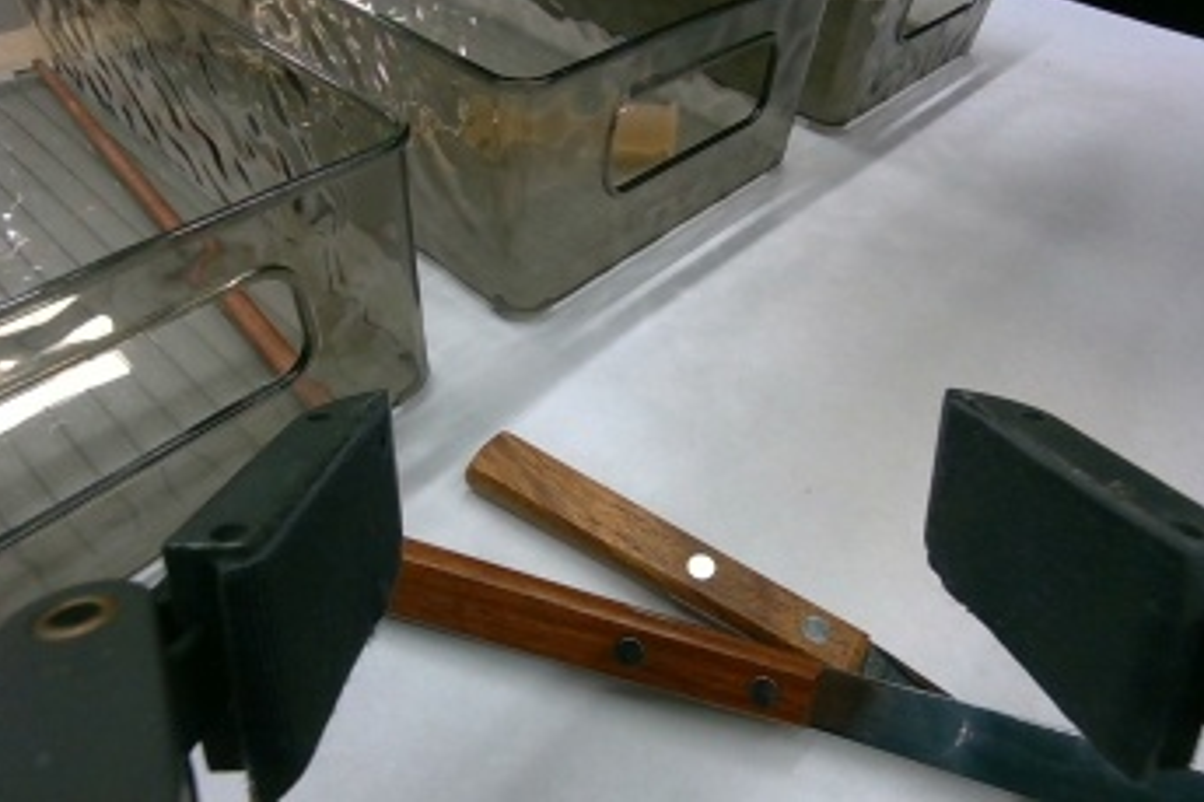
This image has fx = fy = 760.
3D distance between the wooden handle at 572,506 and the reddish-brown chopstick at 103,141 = 23.1 centimeters
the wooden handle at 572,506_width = 1.3 centimeters
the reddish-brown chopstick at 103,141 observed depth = 27.3 centimeters
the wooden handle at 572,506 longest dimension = 9.8 centimeters
